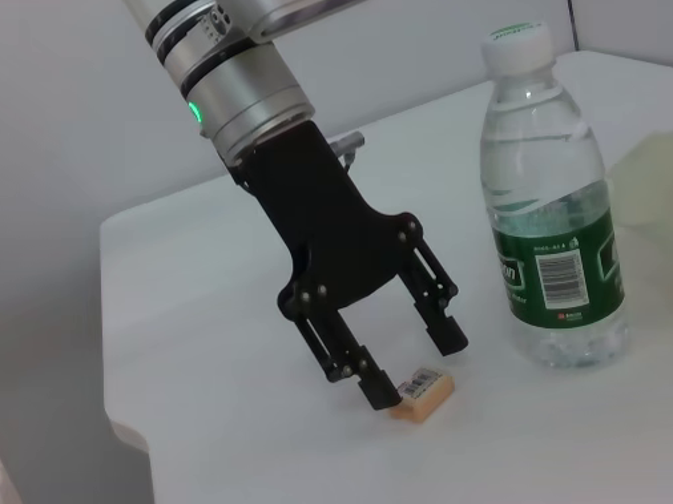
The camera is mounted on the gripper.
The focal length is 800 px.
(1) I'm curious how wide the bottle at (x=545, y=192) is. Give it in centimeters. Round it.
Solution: 6 centimeters
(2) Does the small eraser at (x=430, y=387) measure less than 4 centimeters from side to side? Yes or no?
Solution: Yes
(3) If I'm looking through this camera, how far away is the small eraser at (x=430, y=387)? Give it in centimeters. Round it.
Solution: 42 centimeters
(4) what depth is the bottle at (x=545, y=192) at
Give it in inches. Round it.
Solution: 15 inches
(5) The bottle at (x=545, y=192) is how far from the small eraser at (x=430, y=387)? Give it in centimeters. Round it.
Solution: 12 centimeters
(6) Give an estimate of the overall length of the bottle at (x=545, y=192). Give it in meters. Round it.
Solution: 0.18 meters
